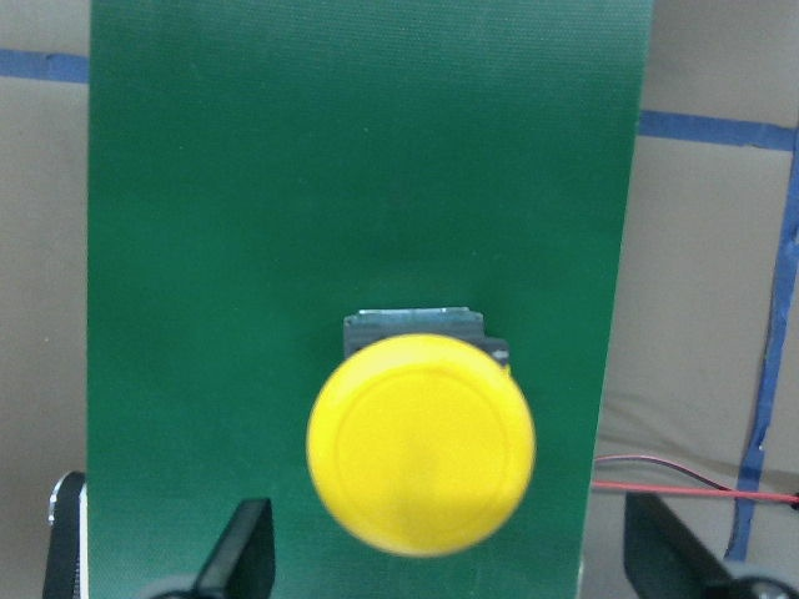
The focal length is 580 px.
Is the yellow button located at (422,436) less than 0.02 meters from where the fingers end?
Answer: no
